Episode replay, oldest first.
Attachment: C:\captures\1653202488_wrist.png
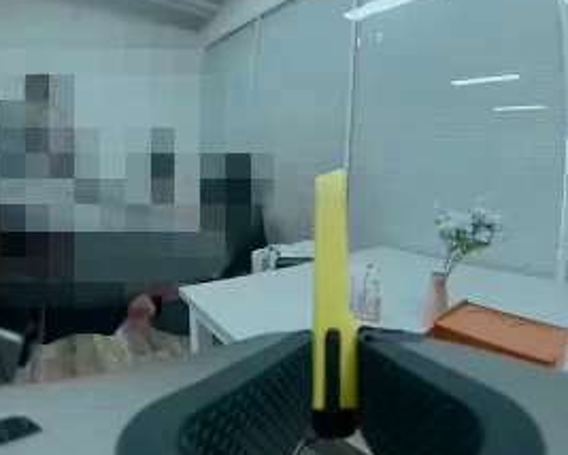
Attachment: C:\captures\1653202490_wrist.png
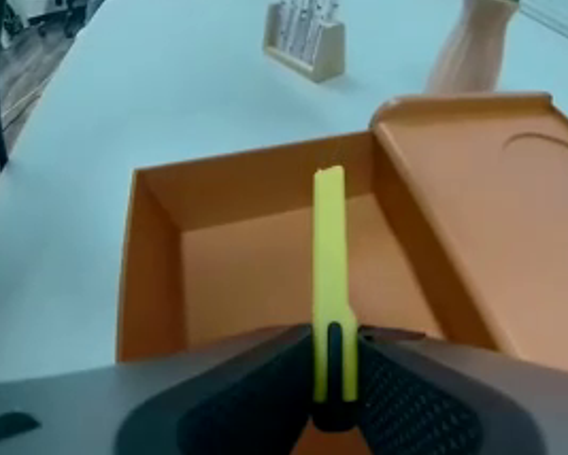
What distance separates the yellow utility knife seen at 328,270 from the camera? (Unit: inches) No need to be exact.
5 in.
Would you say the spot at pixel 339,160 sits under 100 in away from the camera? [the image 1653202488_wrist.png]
Yes.
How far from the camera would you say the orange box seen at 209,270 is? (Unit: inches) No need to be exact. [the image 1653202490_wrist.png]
7 in.
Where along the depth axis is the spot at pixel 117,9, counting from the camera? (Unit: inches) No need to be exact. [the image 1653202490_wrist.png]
20 in.
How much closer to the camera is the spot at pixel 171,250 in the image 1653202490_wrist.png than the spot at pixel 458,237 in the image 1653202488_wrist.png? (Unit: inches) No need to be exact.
18 in.
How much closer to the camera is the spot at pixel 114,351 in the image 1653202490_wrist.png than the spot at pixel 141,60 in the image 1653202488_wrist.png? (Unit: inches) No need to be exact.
125 in.
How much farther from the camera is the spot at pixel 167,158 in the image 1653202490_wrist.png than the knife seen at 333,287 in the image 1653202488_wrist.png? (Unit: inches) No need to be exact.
5 in.
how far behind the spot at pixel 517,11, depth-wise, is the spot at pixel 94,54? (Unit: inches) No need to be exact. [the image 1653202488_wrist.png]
85 in.
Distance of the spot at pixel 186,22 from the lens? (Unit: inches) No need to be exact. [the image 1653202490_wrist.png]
18 in.
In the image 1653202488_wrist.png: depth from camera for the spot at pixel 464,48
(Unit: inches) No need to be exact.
45 in.
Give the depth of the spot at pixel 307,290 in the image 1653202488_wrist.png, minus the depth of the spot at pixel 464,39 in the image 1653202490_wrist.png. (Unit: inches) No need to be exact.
33 in.
